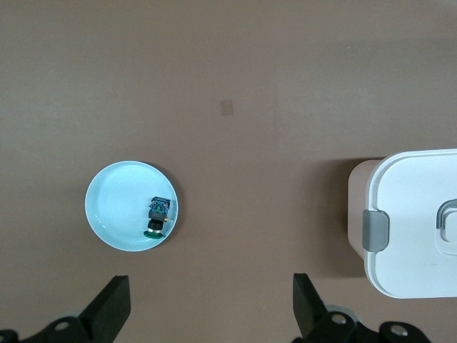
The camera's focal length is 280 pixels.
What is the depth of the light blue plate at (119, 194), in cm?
56.9
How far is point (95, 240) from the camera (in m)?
0.575
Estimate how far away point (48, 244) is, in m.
0.575
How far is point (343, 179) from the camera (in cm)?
56.5
